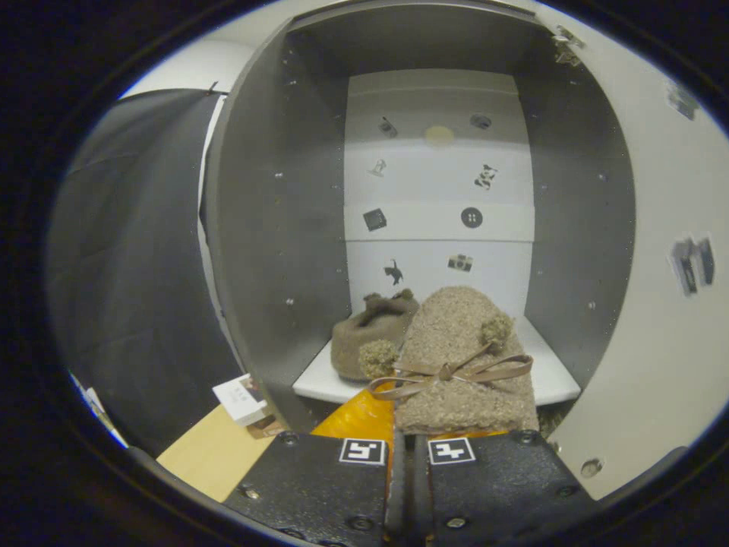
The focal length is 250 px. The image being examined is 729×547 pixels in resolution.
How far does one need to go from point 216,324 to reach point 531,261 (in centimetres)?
101.9

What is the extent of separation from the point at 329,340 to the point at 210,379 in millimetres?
754

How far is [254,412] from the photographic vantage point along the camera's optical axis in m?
0.416

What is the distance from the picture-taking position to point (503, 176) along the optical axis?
0.349m

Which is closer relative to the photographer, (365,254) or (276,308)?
(276,308)

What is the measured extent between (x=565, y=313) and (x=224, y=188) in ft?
1.371

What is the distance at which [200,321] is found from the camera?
2.414 feet

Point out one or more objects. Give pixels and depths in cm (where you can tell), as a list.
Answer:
- open shoe cabinet [275, 228]: 25.7 cm
- fuzzy tan shoe [461, 357]
- cabinet door [670, 304]
- small white box [242, 397]: 45.8 cm
- black cloth wall [130, 266]

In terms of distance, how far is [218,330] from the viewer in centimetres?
81.0

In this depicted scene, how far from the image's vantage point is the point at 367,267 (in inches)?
18.15

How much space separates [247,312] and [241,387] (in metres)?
0.449

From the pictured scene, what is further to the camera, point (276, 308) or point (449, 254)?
point (449, 254)

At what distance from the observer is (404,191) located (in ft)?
1.332

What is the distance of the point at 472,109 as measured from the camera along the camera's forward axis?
0.326 meters

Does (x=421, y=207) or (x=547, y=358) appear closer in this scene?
(x=547, y=358)

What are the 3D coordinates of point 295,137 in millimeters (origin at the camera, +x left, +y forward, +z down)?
(99, 264, -202)

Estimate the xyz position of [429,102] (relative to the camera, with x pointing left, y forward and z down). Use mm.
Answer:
(-105, 345, -379)

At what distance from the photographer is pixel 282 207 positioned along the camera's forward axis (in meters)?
0.265
